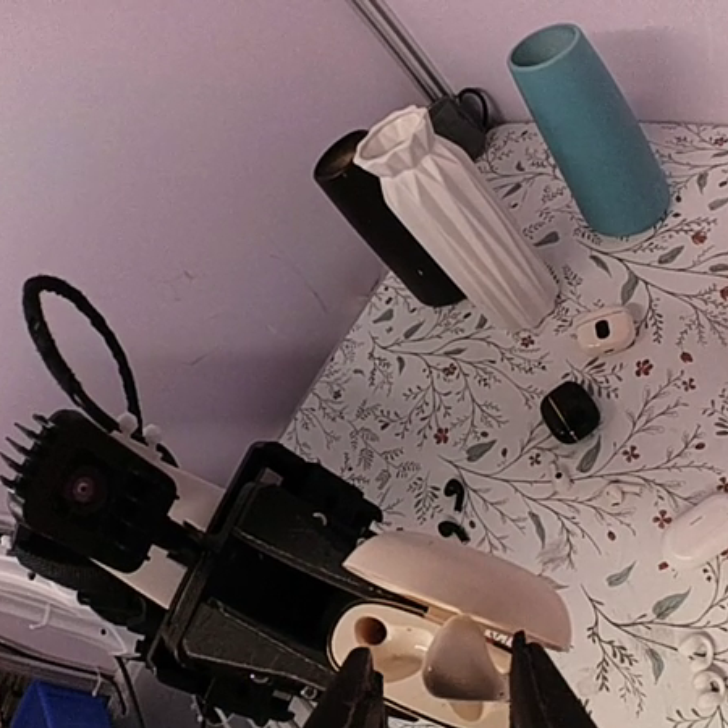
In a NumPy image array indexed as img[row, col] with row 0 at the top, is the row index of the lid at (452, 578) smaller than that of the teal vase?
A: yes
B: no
B
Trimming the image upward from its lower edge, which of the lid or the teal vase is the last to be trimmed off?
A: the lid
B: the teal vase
B
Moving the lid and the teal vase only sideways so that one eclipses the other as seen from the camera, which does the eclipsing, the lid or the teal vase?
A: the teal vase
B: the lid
B
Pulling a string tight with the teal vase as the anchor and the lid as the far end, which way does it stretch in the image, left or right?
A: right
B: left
B
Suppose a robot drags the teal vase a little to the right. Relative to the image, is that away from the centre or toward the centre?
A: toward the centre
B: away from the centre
B
